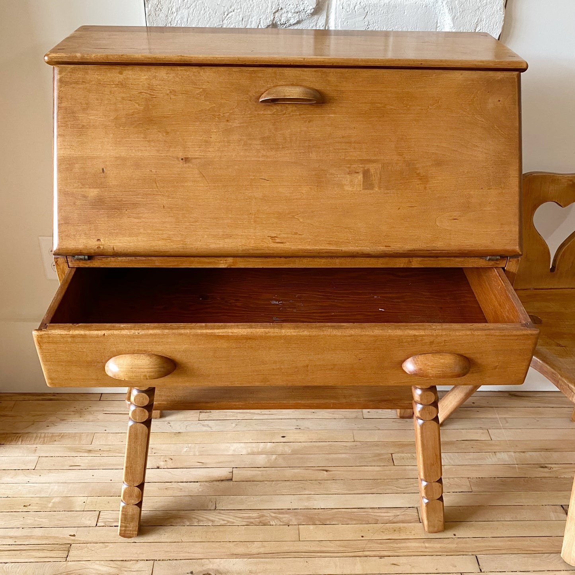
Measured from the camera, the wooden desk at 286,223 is 137.8 cm away.
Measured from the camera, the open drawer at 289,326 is 130.7 cm away.
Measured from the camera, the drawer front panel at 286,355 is 132.4 cm away.
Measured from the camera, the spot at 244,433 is 187.3 cm away.
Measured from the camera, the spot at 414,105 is 137.0 cm away.
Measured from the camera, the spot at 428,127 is 137.6 cm away.
